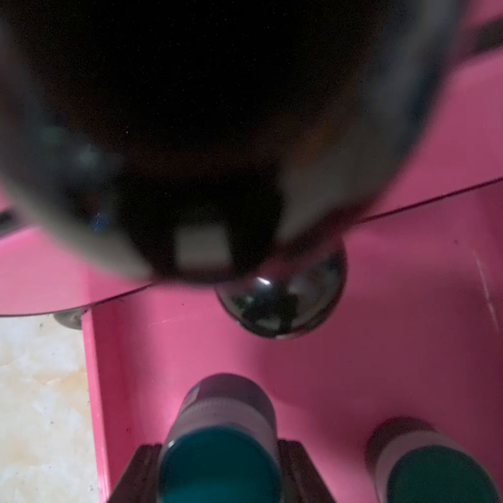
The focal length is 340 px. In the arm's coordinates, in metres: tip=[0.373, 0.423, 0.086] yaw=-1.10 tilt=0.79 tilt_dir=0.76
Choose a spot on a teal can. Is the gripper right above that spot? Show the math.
Teal can: pixel (220, 489)
Where the gripper would land: (216, 469)
Error right in the picture ~ 0.006 m
Error up in the picture ~ 0.000 m
Picture right, in the arm's axes = (cos(yaw), sin(yaw)) = (cos(-1.10), sin(-1.10)) = (0.454, -0.891)
Picture up, in the arm's axes = (-sin(yaw), cos(yaw)) = (0.891, 0.454)
Move = error right * picture right + error up * picture up = 0.006 * (0.454, -0.891) + 0.000 * (0.891, 0.454) = (0.003, -0.005) m
Target = tip + move = (0.373, 0.423) + (0.003, -0.005) = (0.376, 0.418) m
Distance to move = sqrt(0.003**2 + (-0.005)**2) = 0.006 m
Lined up (within 0.02 m)? 0.006 < 0.02, so yes
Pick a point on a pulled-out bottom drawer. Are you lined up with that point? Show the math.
Pulled-out bottom drawer: pixel (459, 357)
Where the gripper would land: (216, 469)
Error right in the picture ~ 0.085 m
Error up in the picture ~ 0.033 m
Picture right, in the arm's axes = (cos(yaw), sin(yaw)) = (cos(-1.10), sin(-1.10)) = (0.454, -0.891)
Picture up, in the arm's axes = (-sin(yaw), cos(yaw)) = (0.891, 0.454)
Move = error right * picture right + error up * picture up = 0.085 * (0.454, -0.891) + 0.033 * (0.891, 0.454) = (0.068, -0.061) m
Target = tip + move = (0.373, 0.423) + (0.068, -0.061) = (0.441, 0.362) m
Distance to move = sqrt(0.068**2 + (-0.061)**2) = 0.091 m
Lined up (within 0.02 m)? 0.091 >= 0.02, so no
